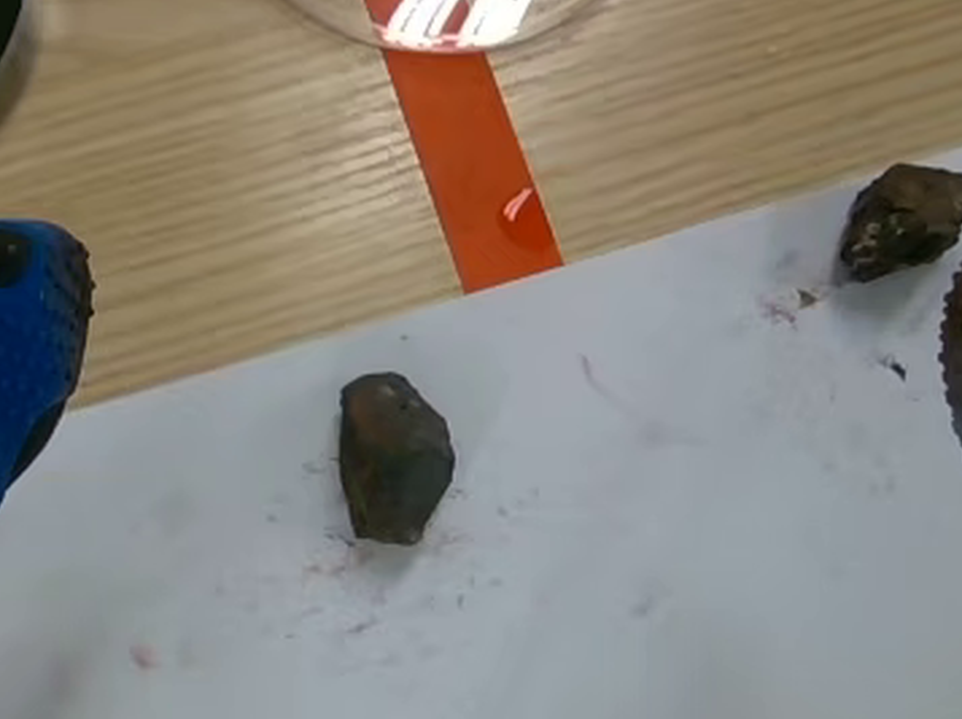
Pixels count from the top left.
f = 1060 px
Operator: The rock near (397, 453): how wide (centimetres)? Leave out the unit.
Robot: 1.9
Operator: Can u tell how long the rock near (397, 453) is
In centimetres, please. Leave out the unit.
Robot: 2.8
